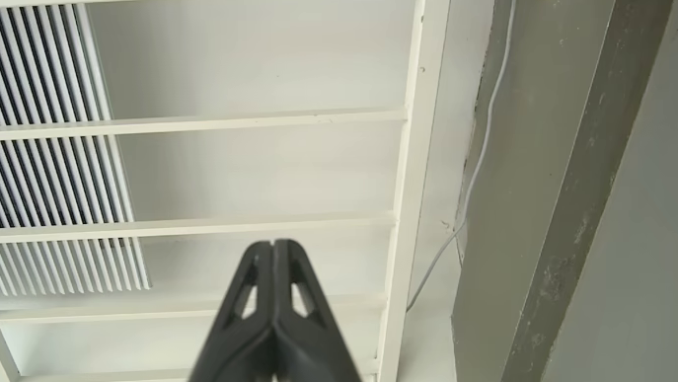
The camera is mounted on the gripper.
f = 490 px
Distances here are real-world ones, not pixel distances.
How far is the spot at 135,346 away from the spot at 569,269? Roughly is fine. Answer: About 876 millimeters
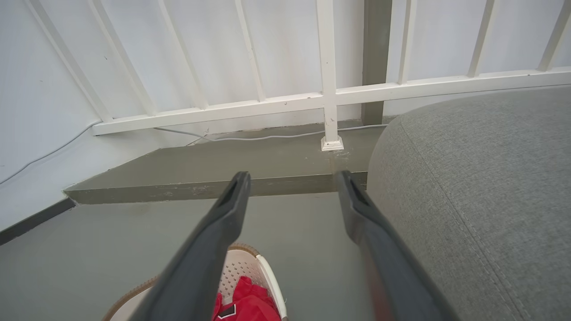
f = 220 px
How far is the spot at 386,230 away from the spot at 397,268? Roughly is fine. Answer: About 13 millimeters
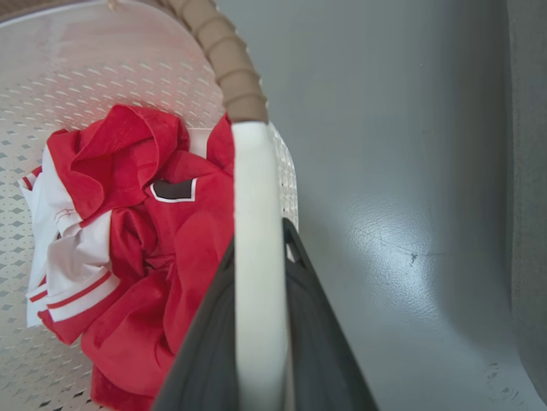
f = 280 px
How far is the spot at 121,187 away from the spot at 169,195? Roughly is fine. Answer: About 45 millimeters
